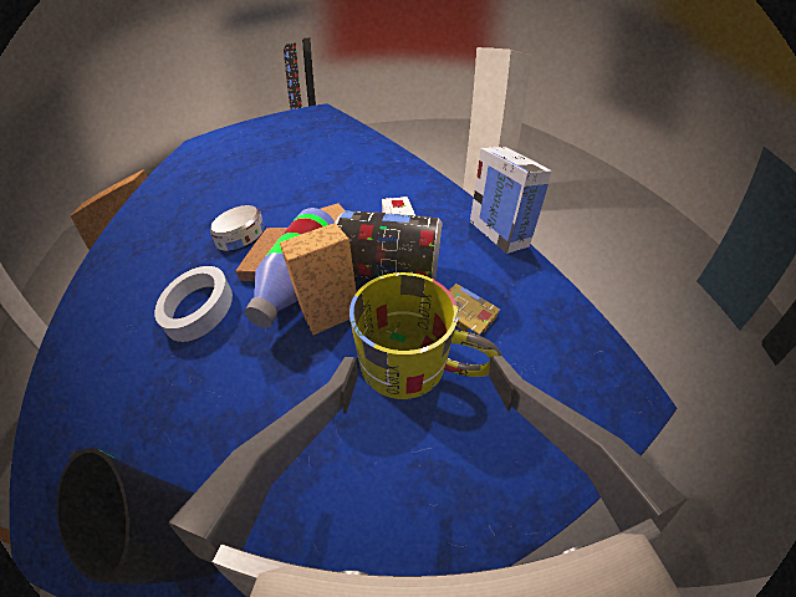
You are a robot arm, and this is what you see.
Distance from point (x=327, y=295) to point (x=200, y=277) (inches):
8.0
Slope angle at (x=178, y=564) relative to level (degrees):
89
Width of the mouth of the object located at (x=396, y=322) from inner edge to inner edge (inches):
2.8
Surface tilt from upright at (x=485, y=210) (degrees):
0
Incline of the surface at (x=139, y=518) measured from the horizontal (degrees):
90
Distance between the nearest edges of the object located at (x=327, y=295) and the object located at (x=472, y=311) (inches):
2.9
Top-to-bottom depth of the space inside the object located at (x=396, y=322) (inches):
2.7
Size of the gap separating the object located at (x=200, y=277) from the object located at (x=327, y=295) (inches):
3.9
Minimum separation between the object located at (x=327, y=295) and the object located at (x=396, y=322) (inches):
1.2
